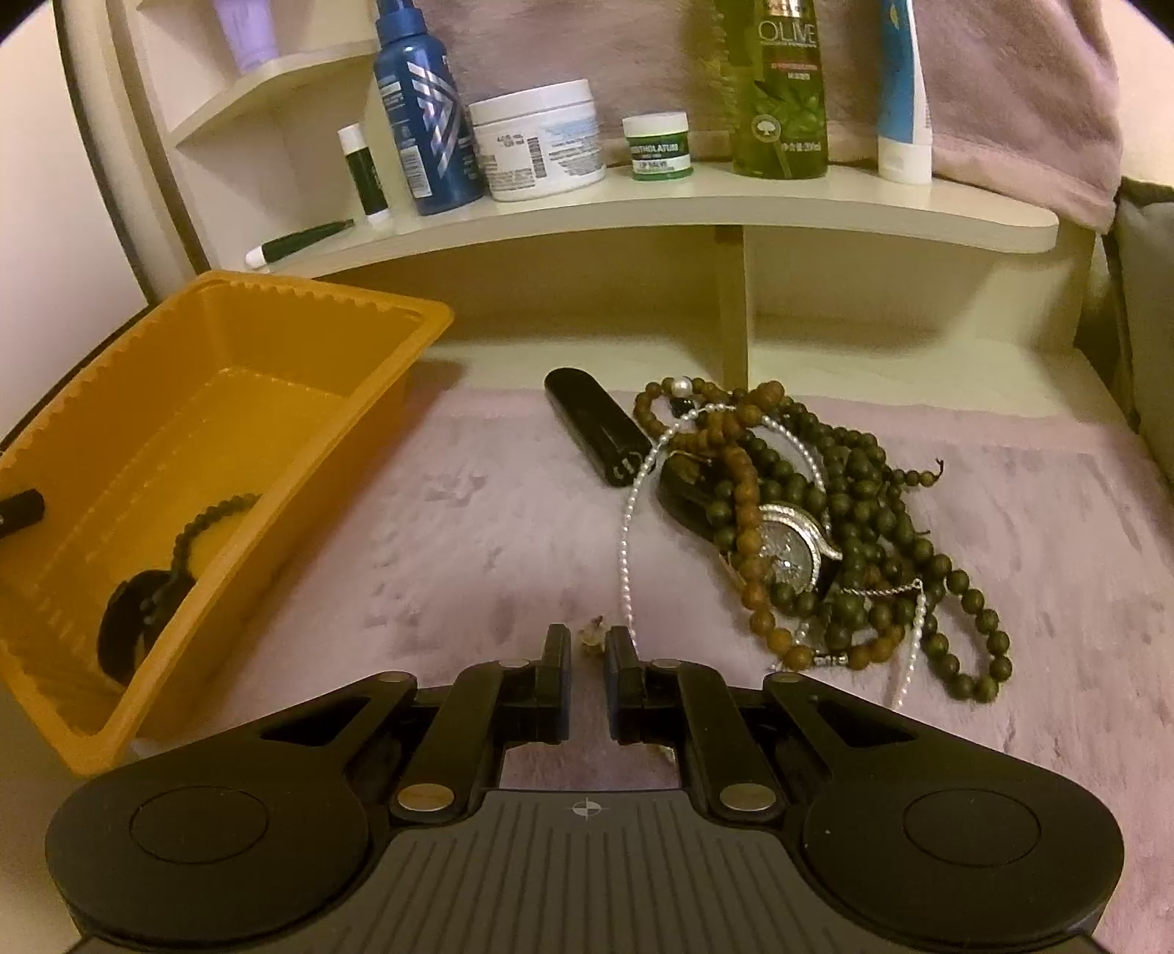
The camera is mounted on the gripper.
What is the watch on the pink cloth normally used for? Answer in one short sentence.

It is worn on the wrist to tell the time.

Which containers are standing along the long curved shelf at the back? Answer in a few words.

Blue bottle, white tub, small green-and-white jar, green bottle, blue-and-white tube, small dark-green tube

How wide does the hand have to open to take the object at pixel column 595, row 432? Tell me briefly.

I'd estimate 0.025 meters.

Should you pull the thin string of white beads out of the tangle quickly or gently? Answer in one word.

Gently

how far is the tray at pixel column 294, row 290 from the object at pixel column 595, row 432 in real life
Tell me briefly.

Around 0.208 meters.

